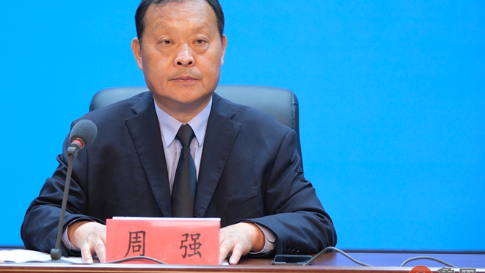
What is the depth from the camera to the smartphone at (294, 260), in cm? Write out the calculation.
Opposite edges: (272, 259), (311, 259)
Actual span across the line of sight ≈ 7.0 cm
Span in pixels = 311 - 272 = 39 px
Focal length ≈ 1710 px
Depth = focal length * actual span / span in pixels = 1710 * 7.0 / 39 = 306.9 cm
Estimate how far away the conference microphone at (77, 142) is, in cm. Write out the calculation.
Opposite edges: (90, 119), (50, 256)
Actual span across the line of sight ≈ 25.5 cm
Span in pixels = sqrt((90 - 50)^2 + (256 - 119)^2) = 143 px
Depth = focal length * actual span / span in pixels = 1710 * 25.5 / 143 = 304.9 cm
